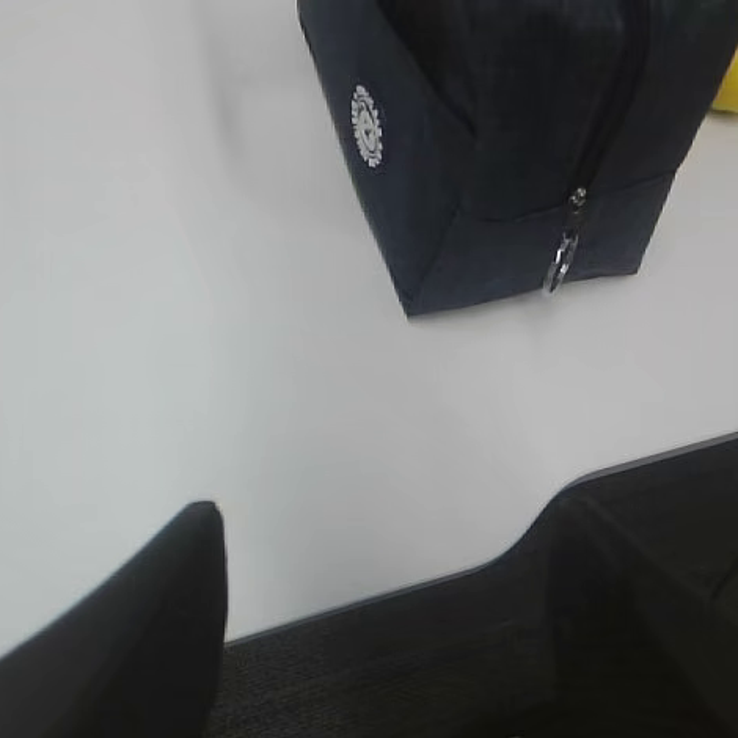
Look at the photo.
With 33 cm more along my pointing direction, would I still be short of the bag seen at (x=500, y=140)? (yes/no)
No
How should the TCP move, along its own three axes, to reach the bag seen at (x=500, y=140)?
Shift 3.8 cm to the right, 4.6 cm up and 15.8 cm forward.
